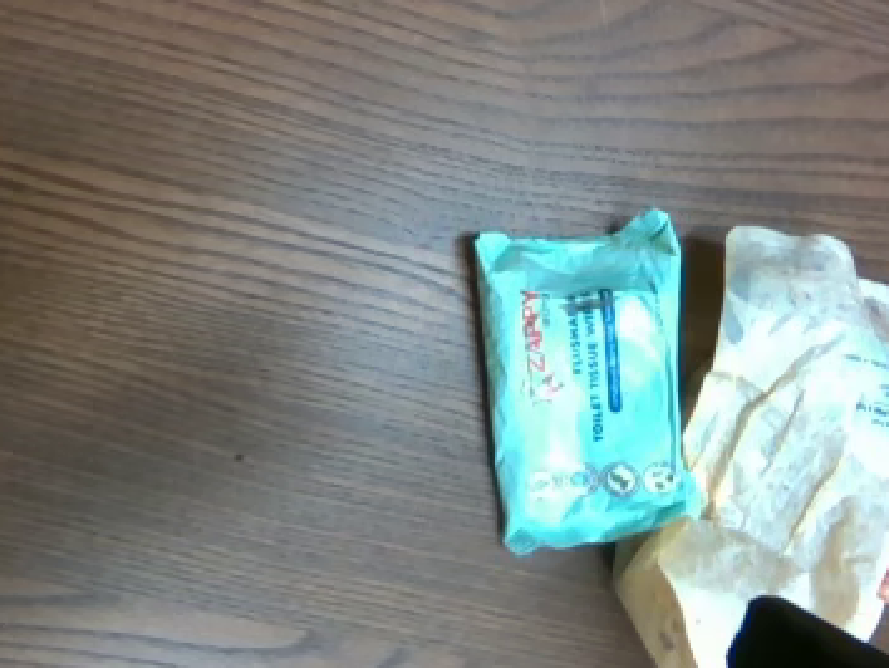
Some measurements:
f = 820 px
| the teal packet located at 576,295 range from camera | 30.6 cm |
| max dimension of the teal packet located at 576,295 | 11.9 cm |
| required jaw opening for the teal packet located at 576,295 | 6.9 cm |
